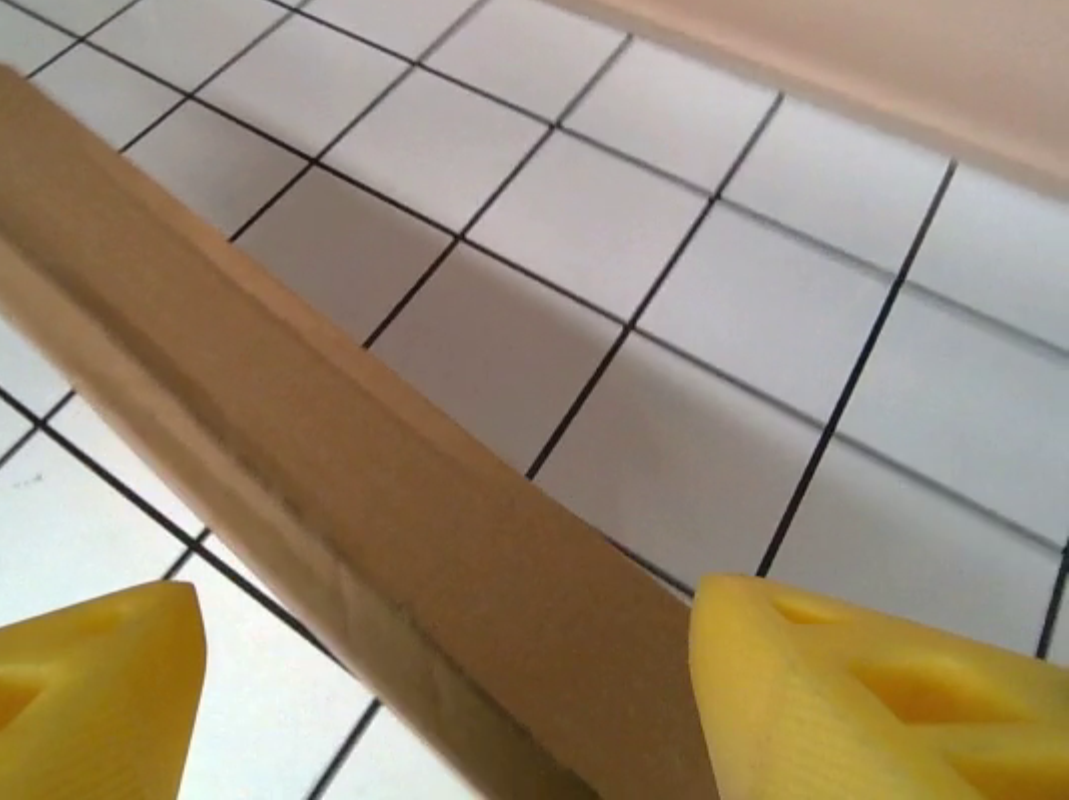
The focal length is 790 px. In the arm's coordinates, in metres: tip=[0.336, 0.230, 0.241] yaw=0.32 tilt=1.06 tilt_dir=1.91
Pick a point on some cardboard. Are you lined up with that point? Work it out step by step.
Cardboard: pixel (483, 609)
Where the gripper would land if it went straight down: (460, 711)
Gap right in the picture ~ 0.005 m
Gap up in the picture ~ 0.016 m
Picture right, in the arm's axes = (cos(yaw), sin(yaw)) = (cos(0.32), sin(0.32)) = (0.949, 0.315)
Picture up, in the arm's axes = (-sin(yaw), cos(yaw)) = (-0.315, 0.949)
Move = gap right * picture right + gap up * picture up = 0.005 * (0.949, 0.315) + 0.016 * (-0.315, 0.949) = (0.000, 0.017) m
New position = tip + move = (0.336, 0.230) + (0.000, 0.017) = (0.336, 0.247) m
Distance to move = sqrt(0.000**2 + 0.017**2) = 0.017 m
Lined up (within 0.02 m)? 0.017 < 0.02, so yes
